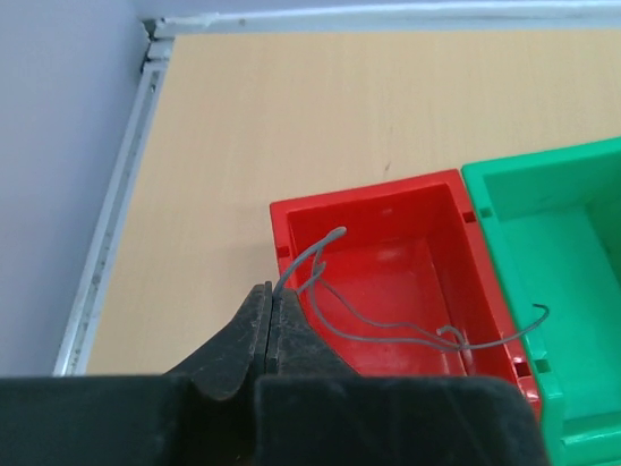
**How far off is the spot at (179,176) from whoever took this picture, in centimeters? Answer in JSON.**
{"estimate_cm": 38.6}

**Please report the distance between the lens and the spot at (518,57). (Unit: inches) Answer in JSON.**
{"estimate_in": 16.2}

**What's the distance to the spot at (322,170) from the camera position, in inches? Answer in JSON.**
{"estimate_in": 14.8}

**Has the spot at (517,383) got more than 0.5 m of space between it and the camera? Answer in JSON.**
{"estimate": false}

